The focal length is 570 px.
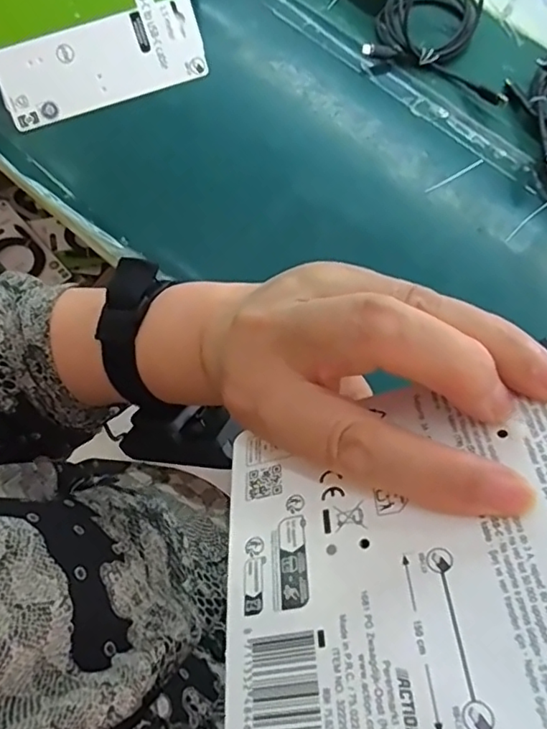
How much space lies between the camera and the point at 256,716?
14.0 cm

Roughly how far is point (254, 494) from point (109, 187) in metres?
0.402

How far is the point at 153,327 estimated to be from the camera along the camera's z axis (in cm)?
27.0

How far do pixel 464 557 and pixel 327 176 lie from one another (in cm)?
40.5

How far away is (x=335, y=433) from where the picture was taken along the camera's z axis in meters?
0.164

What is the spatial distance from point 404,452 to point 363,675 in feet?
0.183

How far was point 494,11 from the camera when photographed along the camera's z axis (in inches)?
21.25

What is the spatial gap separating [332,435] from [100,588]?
0.151m

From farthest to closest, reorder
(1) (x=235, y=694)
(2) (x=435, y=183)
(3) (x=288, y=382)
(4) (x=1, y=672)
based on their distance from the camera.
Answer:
1. (2) (x=435, y=183)
2. (4) (x=1, y=672)
3. (3) (x=288, y=382)
4. (1) (x=235, y=694)

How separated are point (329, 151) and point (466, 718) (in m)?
0.458

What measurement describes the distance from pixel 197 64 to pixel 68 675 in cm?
49.5

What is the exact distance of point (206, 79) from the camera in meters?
0.521

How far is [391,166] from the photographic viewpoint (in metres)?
0.499

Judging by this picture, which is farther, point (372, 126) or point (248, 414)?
point (372, 126)

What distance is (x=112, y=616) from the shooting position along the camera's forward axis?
9.91 inches

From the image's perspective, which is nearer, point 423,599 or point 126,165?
point 423,599

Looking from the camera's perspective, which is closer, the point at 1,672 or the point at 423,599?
the point at 423,599

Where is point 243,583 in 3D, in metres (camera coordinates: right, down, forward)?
(-0.008, 0.062, 0.163)

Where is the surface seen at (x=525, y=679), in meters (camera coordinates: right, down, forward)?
(0.056, 0.070, 0.129)

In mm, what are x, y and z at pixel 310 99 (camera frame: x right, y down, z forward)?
(33, -239, 514)

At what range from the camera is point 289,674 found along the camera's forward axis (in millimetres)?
144

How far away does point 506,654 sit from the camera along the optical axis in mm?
133

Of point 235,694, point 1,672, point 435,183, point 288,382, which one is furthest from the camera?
point 435,183
